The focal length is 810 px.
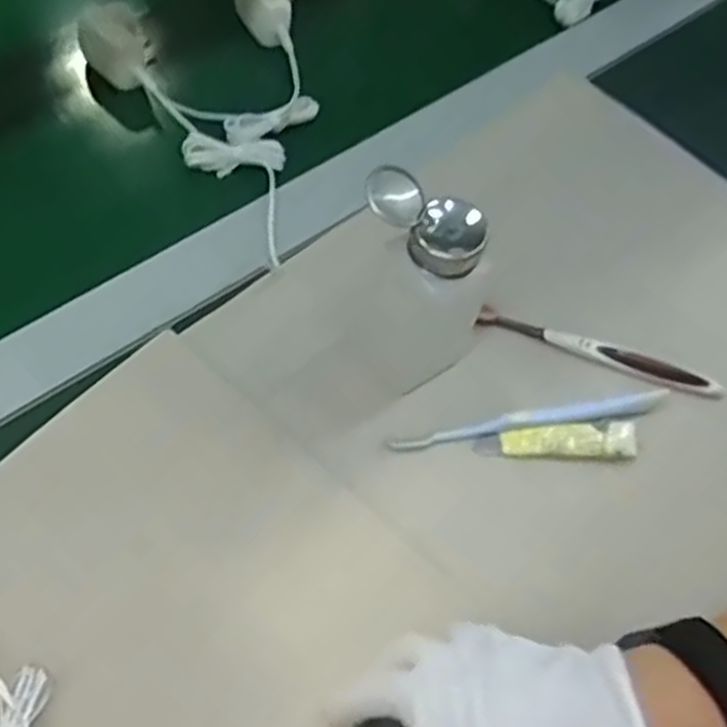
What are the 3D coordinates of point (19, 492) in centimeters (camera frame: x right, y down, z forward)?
(-20.8, 7.8, 47.4)

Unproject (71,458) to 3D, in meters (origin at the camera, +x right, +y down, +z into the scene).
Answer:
(-0.179, 0.058, 0.483)

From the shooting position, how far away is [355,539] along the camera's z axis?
0.476 meters

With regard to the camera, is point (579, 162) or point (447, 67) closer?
point (579, 162)

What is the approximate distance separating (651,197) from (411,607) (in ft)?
1.534

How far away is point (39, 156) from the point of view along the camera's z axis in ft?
1.888

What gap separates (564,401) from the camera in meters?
0.546

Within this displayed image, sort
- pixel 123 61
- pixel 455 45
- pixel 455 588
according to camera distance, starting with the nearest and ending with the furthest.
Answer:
pixel 455 588, pixel 123 61, pixel 455 45

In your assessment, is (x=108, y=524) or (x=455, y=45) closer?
(x=108, y=524)

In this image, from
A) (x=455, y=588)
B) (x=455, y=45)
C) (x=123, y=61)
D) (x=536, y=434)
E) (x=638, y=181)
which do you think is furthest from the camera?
(x=455, y=45)

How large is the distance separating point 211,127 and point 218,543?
320 mm

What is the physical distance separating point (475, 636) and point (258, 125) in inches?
15.94

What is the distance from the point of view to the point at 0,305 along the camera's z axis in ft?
1.979

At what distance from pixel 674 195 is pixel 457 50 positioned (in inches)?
10.66

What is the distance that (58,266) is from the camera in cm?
59.7

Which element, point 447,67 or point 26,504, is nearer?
point 26,504

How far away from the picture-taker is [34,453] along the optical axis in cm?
47.9

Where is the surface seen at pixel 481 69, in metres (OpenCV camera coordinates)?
(0.117, -0.296, 0.835)

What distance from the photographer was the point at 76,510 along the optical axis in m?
0.481

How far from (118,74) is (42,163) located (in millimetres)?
103

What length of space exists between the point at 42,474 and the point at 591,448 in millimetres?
339

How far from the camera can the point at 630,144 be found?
705 mm

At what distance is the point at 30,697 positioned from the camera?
38.6 centimetres
